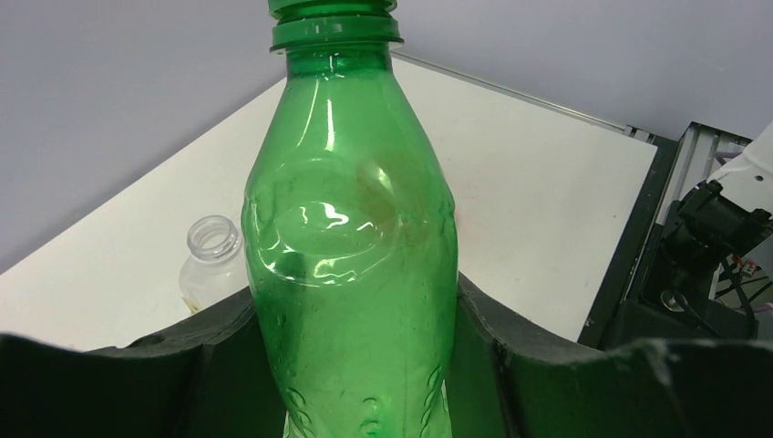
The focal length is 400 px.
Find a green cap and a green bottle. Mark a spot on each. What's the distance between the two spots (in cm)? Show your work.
Green cap: at (317, 22), depth ~ 8.0 cm
Green bottle: at (350, 228), depth ~ 8.3 cm
Offset in the image plane ~ 4.3 cm
Depth offset = 8.3 - 8.0 = 0.3 cm
Total distance = sqrt(offset in the image plane**2 + depth offset**2) = sqrt(4.3**2 + 0.3**2) = 4.3 cm
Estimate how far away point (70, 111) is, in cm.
54.3
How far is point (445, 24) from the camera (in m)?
0.835
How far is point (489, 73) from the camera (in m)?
0.850
